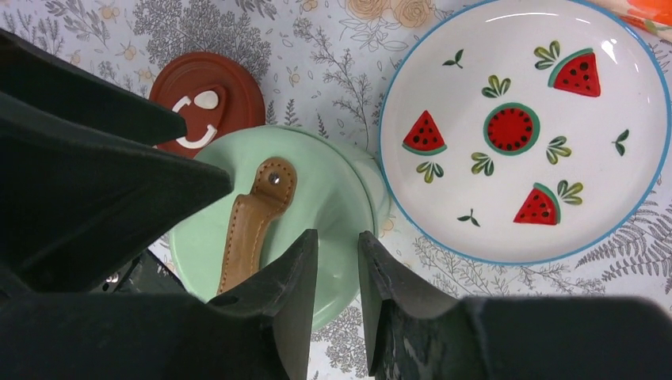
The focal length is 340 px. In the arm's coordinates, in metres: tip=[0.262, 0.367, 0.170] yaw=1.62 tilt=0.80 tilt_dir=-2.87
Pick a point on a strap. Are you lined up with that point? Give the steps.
Strap: pixel (260, 206)
Spot straight below the gripper: (338, 234)
Offset right in the picture: about -0.031 m
Offset up in the picture: about 0.014 m
Picture right, in the arm's axes = (cos(yaw), sin(yaw)) = (cos(1.62), sin(1.62)) = (-0.049, 0.999)
Picture up, in the arm's axes = (-sin(yaw), cos(yaw)) = (-0.999, -0.049)
Move = offset right * picture right + offset up * picture up = -0.031 * (-0.049, 0.999) + 0.014 * (-0.999, -0.049) = (-0.012, -0.032) m
New position = tip + move = (0.262, 0.367) + (-0.012, -0.032) = (0.250, 0.335) m
Distance to move = sqrt((-0.012)^2 + (-0.032)^2) = 0.034 m
Lined up (within 0.02 m)? 0.034 >= 0.02, so no
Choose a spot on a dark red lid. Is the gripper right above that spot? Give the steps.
Dark red lid: pixel (204, 87)
Spot straight below the gripper: (338, 234)
Offset right in the picture: about -0.157 m
Offset up in the picture: about 0.099 m
Picture right, in the arm's axes = (cos(yaw), sin(yaw)) = (cos(1.62), sin(1.62)) = (-0.049, 0.999)
Picture up, in the arm's axes = (-sin(yaw), cos(yaw)) = (-0.999, -0.049)
Move = offset right * picture right + offset up * picture up = -0.157 * (-0.049, 0.999) + 0.099 * (-0.999, -0.049) = (-0.091, -0.162) m
New position = tip + move = (0.262, 0.367) + (-0.091, -0.162) = (0.171, 0.205) m
Distance to move = sqrt((-0.091)^2 + (-0.162)^2) = 0.186 m
Lined up (within 0.02 m)? 0.186 >= 0.02, so no
